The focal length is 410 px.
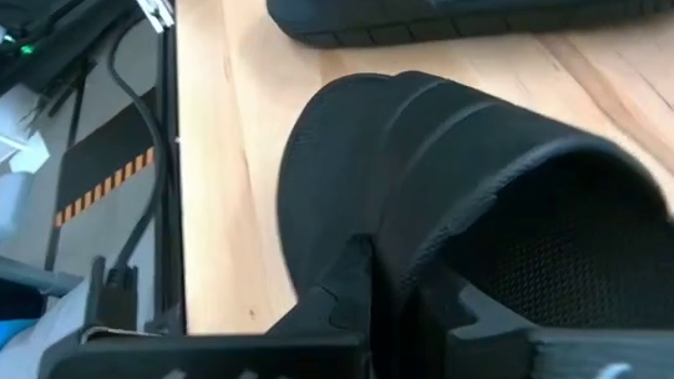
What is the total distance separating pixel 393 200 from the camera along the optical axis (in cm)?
9.9

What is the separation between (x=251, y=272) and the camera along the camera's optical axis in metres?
0.202

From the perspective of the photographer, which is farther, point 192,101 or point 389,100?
point 192,101

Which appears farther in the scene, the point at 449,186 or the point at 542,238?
the point at 542,238

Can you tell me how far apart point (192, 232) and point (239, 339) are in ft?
0.694

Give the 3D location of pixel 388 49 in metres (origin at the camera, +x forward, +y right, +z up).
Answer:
(0.226, 0.029, 0.079)

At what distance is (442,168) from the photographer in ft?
0.289

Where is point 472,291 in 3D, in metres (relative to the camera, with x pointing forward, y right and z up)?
(0.073, 0.025, -0.018)

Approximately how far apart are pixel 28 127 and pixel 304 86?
2.919m

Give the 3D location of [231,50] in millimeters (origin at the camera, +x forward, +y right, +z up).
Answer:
(301, -79, 104)

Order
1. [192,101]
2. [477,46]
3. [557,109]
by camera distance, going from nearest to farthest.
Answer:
[557,109] < [477,46] < [192,101]

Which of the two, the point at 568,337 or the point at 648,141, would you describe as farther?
the point at 648,141

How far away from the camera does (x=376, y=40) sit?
0.224 metres

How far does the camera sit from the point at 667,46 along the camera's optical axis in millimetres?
156

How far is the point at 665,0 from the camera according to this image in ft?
0.497

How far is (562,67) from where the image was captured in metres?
0.173

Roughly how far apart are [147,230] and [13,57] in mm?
397

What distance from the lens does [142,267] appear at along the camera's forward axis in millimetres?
218

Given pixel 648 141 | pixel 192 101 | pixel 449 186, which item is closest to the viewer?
pixel 449 186

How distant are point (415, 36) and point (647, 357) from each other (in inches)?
7.91

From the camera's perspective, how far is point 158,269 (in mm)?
226

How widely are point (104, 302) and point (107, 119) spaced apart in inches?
87.80
